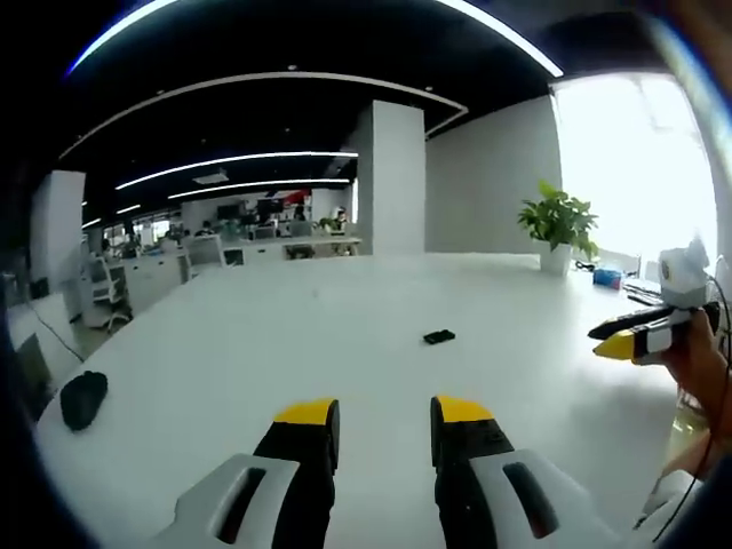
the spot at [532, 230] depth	850 mm
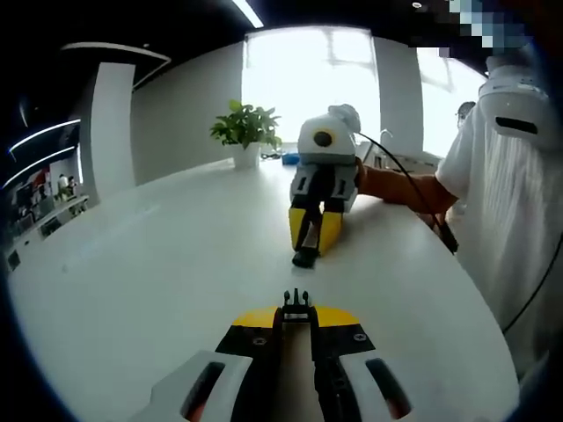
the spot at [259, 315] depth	94 mm
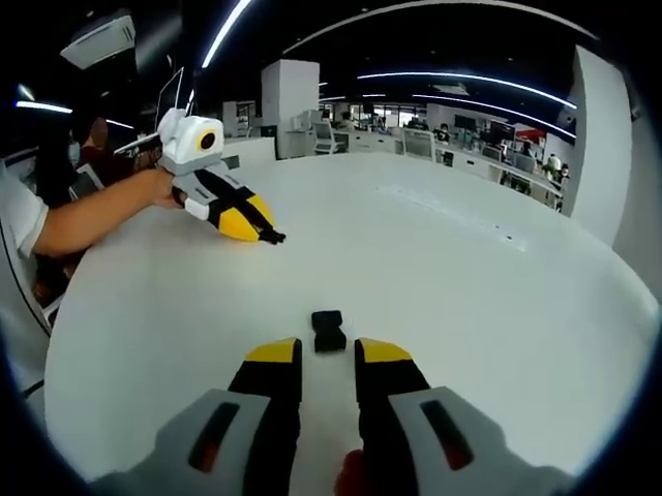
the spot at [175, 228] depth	269 mm
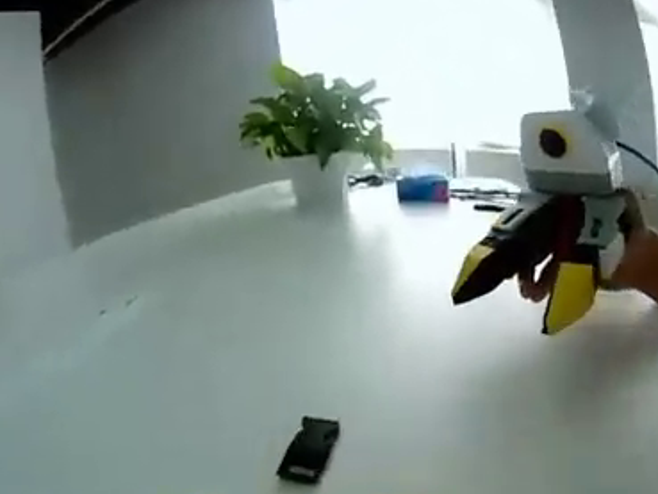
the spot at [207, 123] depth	2293 mm
